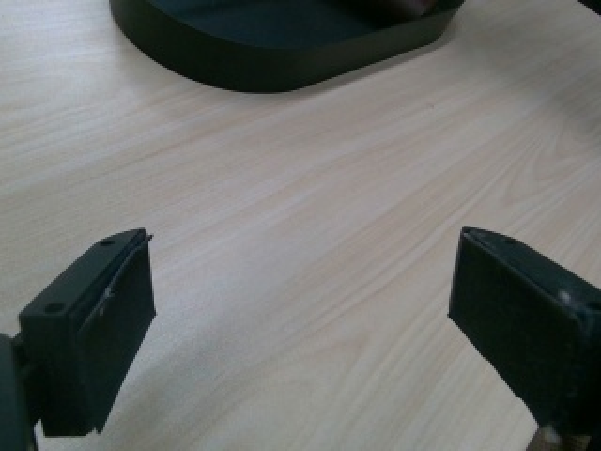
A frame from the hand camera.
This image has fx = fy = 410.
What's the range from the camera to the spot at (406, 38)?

Approximately 294 millimeters.

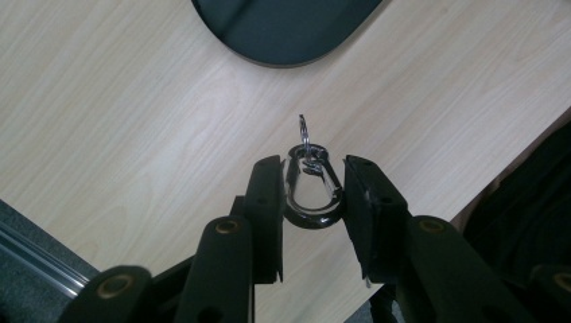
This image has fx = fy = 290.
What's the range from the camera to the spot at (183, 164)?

Approximately 276 millimeters.

